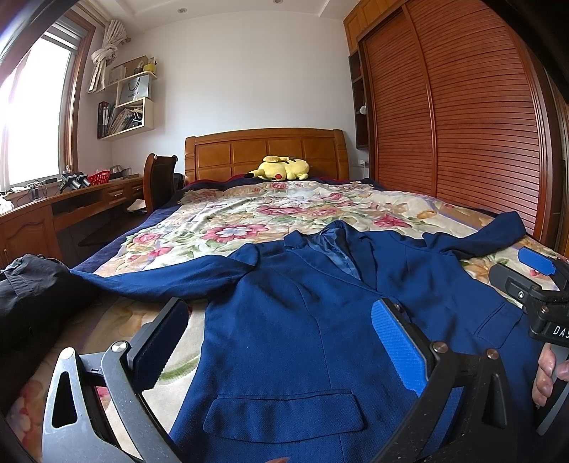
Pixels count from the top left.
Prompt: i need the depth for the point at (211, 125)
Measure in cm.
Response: around 172 cm

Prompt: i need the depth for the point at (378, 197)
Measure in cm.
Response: around 102 cm

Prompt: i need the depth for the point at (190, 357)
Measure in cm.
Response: around 22 cm

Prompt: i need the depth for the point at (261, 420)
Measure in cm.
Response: around 13 cm

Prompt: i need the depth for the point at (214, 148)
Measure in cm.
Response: around 172 cm

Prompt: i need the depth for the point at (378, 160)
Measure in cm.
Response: around 154 cm

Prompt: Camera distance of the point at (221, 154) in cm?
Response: around 173 cm

